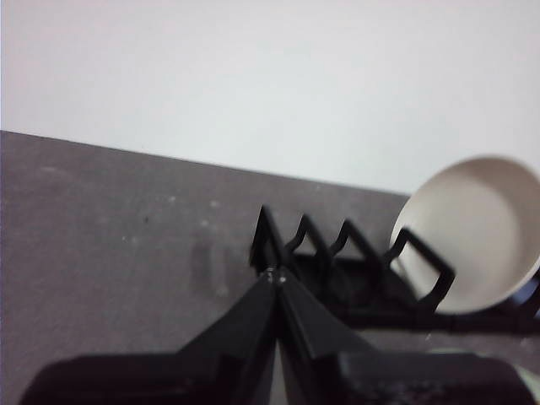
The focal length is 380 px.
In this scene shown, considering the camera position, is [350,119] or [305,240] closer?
[305,240]

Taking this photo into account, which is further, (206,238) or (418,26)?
(418,26)

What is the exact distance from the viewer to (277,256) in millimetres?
371

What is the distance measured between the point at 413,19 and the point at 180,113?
1.549 feet

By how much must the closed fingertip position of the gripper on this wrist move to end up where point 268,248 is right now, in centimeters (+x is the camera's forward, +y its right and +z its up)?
(28.9, -0.8, -2.3)

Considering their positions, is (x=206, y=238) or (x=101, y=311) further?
(x=206, y=238)

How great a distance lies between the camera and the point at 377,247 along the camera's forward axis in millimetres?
593

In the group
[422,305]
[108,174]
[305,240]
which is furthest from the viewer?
[108,174]

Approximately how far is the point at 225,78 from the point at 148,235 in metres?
0.37

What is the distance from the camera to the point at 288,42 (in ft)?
2.31

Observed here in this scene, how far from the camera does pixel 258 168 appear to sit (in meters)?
0.80

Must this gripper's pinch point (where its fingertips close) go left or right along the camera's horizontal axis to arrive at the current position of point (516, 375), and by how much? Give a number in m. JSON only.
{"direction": "right", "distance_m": 0.034}

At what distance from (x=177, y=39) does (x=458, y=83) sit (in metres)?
0.56

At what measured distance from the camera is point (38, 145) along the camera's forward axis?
2.156ft

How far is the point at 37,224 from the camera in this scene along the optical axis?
1.459 feet

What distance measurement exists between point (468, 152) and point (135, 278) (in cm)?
76.8

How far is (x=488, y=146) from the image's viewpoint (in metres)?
0.87

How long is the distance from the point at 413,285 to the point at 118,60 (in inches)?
23.44

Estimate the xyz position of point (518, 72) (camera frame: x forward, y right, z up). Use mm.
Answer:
(795, 501, 270)

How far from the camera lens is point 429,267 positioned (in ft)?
1.56

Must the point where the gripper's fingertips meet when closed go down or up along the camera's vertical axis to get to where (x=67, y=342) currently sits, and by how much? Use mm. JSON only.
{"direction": "down", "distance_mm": 84}

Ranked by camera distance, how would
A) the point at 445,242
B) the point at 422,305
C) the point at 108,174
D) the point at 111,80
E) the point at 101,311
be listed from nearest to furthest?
the point at 101,311 < the point at 422,305 < the point at 445,242 < the point at 108,174 < the point at 111,80

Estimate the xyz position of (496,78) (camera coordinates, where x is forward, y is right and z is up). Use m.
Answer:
(0.795, 0.454, 0.257)

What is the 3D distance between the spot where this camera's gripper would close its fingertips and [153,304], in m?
0.27

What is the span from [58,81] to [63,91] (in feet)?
0.06

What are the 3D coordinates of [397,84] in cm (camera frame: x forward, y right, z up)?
(77.3, 24.4, 23.8)

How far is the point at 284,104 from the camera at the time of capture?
29.73 inches
